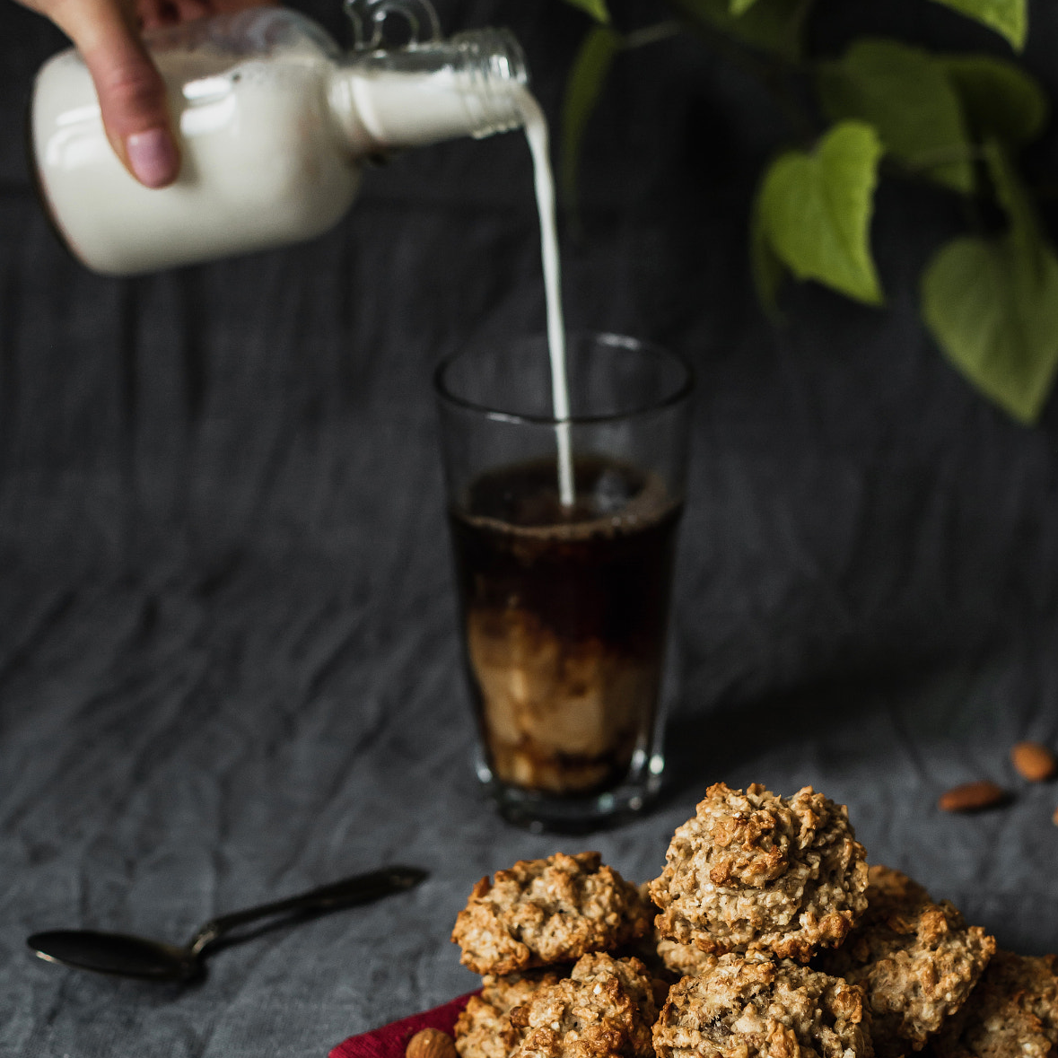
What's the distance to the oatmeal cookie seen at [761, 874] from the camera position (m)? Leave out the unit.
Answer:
0.645
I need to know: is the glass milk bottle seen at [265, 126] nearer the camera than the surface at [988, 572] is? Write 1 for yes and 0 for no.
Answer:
1
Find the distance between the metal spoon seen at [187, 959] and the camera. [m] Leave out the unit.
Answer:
0.761
